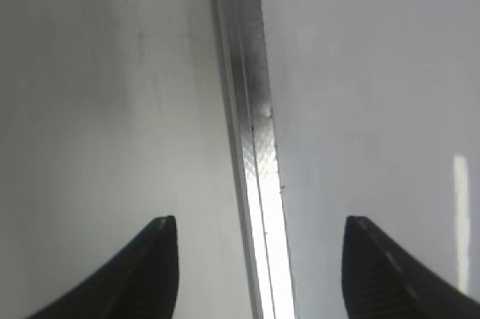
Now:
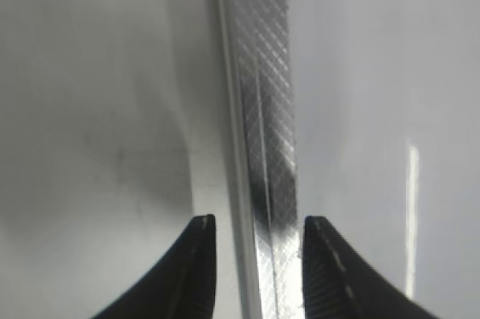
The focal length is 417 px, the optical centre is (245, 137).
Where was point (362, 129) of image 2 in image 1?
[318, 34]
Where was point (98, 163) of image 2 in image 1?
[122, 51]
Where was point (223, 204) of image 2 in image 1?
[212, 89]
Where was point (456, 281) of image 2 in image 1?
[411, 171]
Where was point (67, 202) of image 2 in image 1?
[102, 78]
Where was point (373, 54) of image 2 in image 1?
out of view
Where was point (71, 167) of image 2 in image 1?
[105, 53]
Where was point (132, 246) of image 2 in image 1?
[147, 116]
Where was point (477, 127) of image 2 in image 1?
[416, 37]
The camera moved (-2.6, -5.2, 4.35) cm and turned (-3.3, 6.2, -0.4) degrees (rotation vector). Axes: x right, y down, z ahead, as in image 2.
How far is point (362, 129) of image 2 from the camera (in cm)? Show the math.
Same point in image 1: (318, 34)
Lens distortion: small
Without the rotation = (318, 34) rotated by (3.3, -6.2, 0.4) degrees = (274, 10)
Shift in y = 10 - 129 = -119 px
Pixels from centre = 10 - 137 = -127 px
Depth = (focal length × move down - pixels from centre × move ahead) / shift = (417 × (-5.2) - (-127) × 4.35) / (-119) = (-2168.4 - (-552.45)) / (-119) = -1615.95 / (-119) = 13.6 cm
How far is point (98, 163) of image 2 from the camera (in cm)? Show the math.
Same point in image 1: (122, 51)
Lens distortion: small
Without the rotation = (122, 51) rotated by (3.3, -6.2, 0.4) degrees = (70, 21)
Shift in y = 21 - 163 = -142 px
Pixels from centre = 21 - 137 = -116 px
Depth = (focal length × move down - pixels from centre × move ahead) / shift = (417 × (-5.2) - (-116) × 4.35) / (-142) = (-2168.4 - (-504.6)) / (-142) = -1663.8 / (-142) = 11.7 cm
